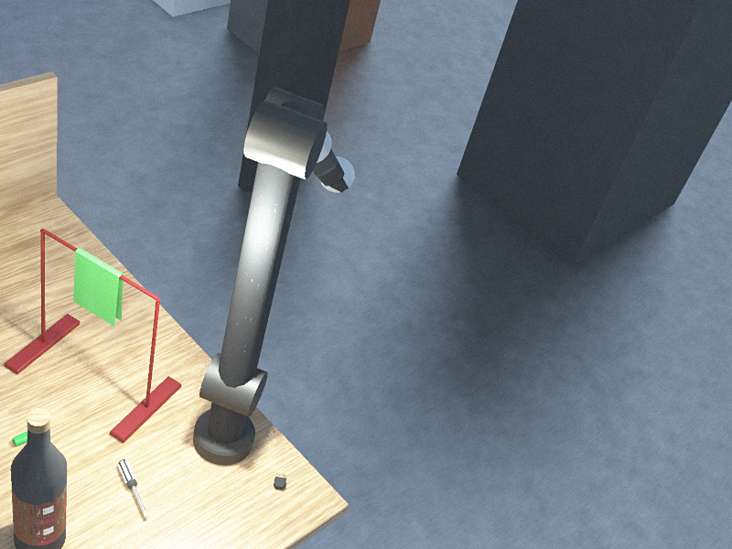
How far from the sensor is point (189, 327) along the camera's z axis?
9.115ft

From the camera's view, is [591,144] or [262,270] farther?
[591,144]

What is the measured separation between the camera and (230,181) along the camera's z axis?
327.9 centimetres

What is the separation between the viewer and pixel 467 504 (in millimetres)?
2545

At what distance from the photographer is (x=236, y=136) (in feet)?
11.364

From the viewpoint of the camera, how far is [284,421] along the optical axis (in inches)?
102.80

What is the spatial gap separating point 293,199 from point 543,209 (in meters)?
2.112

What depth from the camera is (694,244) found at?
359.0 centimetres

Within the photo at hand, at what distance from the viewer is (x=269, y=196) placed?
133.6 cm

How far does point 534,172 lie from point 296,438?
4.268 ft

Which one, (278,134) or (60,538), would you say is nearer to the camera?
(278,134)

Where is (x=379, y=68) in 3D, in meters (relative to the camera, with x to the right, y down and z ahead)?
(0.054, -0.835, 4.002)

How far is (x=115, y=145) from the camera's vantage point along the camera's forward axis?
3288mm

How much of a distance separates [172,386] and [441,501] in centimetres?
101.0

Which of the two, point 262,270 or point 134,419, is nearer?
point 262,270

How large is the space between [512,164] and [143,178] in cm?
123.4

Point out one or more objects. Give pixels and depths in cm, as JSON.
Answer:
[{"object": "screwdriver", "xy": [131, 481], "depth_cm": 160.7}]

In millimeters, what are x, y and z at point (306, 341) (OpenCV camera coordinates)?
(-172, 193, 2833)
